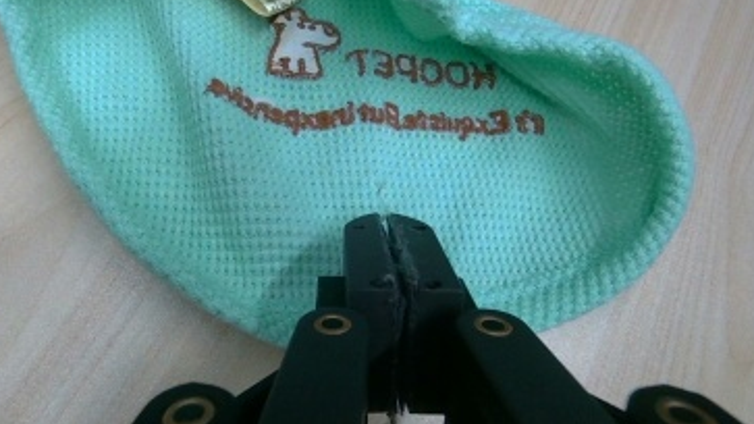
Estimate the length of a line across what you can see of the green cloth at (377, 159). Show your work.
Real span ~ 14.9 cm
Edge pixels: (61, 159), (692, 159)
Apparent span = 692 - 61 = 631 px
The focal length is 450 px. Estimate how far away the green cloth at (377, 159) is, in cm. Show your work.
Distance = focal length * real span / apparent span = 450 * 14.9 / 631 = 10.6 cm
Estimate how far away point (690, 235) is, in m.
0.13
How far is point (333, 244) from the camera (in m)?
0.10
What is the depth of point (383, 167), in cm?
10.5
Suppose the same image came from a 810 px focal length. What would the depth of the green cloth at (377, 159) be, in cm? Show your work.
Distance = focal length * real span / apparent span = 810 * 14.9 / 631 = 19.1 cm
